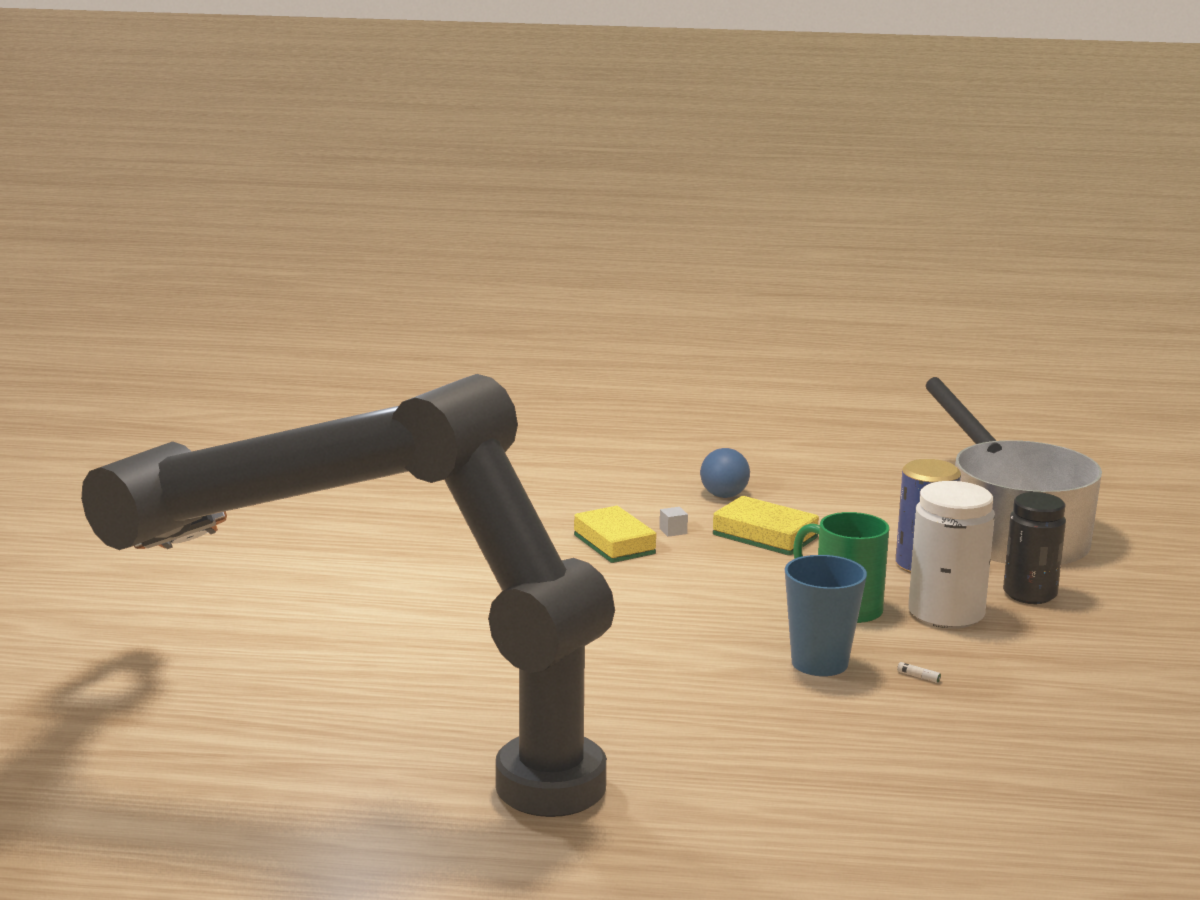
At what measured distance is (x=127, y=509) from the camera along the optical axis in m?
1.611

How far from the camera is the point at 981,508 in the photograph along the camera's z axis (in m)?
1.954

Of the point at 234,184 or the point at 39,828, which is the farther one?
the point at 234,184

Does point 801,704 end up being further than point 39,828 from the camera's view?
Yes

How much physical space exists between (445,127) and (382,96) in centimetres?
47.5

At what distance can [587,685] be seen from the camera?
186.5 centimetres

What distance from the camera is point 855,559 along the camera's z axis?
78.04 inches

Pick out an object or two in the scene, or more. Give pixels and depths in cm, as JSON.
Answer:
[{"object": "cube", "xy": [673, 521], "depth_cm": 221.8}, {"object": "sponge", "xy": [614, 534], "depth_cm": 215.5}]

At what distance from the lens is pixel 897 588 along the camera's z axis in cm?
209.4

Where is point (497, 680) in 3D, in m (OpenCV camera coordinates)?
(-0.104, 0.233, 1.872)

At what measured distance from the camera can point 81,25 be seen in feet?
20.368

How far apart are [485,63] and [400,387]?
3045mm

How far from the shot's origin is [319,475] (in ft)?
5.293

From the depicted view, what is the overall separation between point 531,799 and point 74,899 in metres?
0.391

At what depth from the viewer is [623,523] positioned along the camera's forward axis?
218.6cm

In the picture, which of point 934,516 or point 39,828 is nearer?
point 39,828

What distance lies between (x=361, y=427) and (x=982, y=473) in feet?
3.140

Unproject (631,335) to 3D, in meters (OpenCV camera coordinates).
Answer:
(0.051, -0.185, 2.991)
